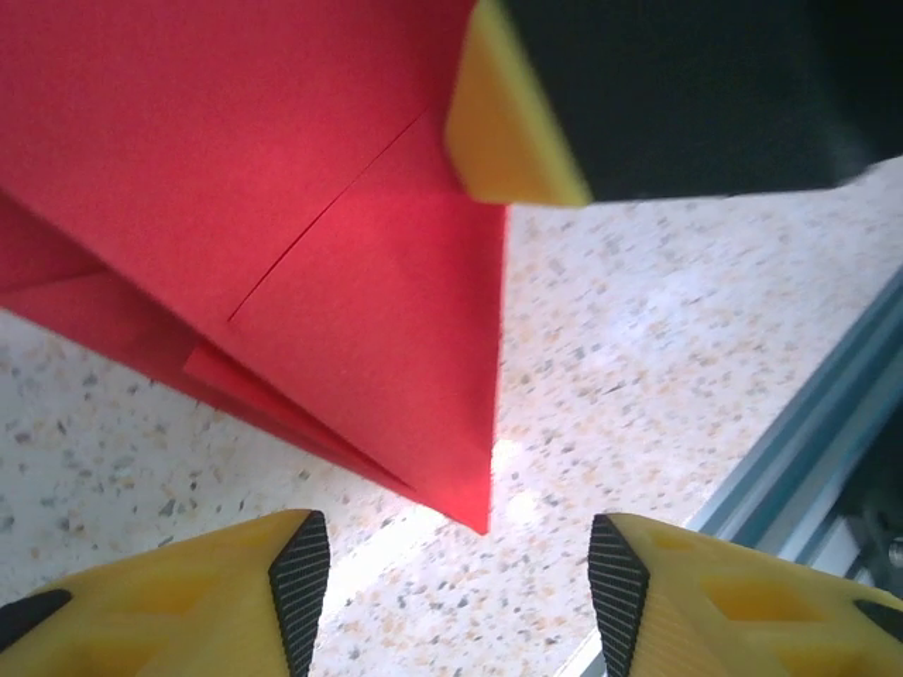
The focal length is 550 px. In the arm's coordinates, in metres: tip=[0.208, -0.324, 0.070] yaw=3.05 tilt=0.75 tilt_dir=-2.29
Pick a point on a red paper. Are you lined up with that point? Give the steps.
Red paper: at (230, 162)
Spot straight below the gripper: (350, 488)
Gap right in the image ≈ -0.037 m
Gap up in the image ≈ 0.071 m
Image right, in the arm's axes = (cos(yaw), sin(yaw)) = (cos(3.05), sin(3.05)) = (-0.996, 0.091)
Image up, in the arm's axes = (-sin(yaw), cos(yaw)) = (-0.091, -0.996)
Move = gap right · image right + gap up · image up = -0.037 · (-0.996, 0.091) + 0.071 · (-0.091, -0.996) = (0.030, -0.074) m
New position = tip + move = (0.208, -0.324) + (0.030, -0.074) = (0.238, -0.398) m
Distance to move = √(0.030² + (-0.074)²) = 0.080 m
Lined up (within 0.02 m)? 0.080 ≥ 0.02, so no
